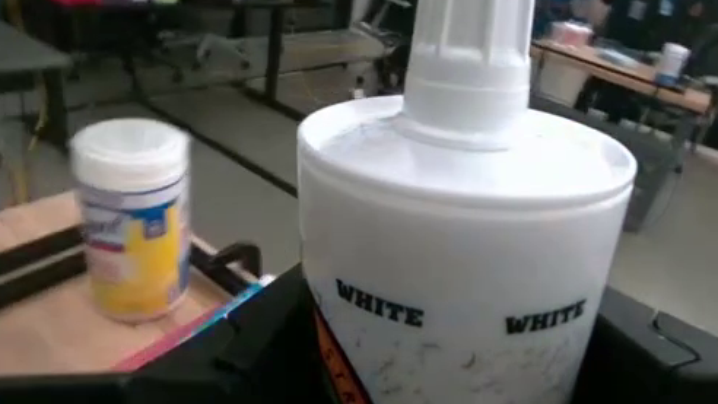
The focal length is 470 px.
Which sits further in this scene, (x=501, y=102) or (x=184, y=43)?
(x=184, y=43)

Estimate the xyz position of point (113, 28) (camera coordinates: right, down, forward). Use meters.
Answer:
(-1.629, -1.155, 3.221)

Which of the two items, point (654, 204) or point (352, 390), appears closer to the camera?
point (352, 390)

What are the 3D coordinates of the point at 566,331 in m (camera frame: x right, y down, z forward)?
(0.029, 0.018, 0.064)

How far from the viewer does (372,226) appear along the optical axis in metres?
0.060

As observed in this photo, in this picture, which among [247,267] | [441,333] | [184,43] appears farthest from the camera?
[184,43]

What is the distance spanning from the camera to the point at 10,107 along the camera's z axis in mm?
2710

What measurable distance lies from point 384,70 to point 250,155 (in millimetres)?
1742

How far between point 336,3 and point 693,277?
445.4 cm

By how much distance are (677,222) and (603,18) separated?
1.567 metres

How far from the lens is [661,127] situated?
9.426ft

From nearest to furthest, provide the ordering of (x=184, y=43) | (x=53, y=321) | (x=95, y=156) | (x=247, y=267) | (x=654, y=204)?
1. (x=95, y=156)
2. (x=53, y=321)
3. (x=247, y=267)
4. (x=654, y=204)
5. (x=184, y=43)

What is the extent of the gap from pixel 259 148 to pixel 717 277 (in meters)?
2.684

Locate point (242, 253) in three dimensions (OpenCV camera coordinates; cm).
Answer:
(-15.8, 7.0, 66.4)

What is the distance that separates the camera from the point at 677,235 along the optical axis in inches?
110.55

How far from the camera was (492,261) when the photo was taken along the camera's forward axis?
0.057m

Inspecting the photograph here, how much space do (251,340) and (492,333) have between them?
3.3cm

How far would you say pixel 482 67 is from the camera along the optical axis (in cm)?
6.0

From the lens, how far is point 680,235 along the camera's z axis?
2.815 m

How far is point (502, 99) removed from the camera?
0.061 m

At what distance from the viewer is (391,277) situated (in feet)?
0.200

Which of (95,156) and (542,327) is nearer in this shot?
(542,327)

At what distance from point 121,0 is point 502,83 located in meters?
2.398
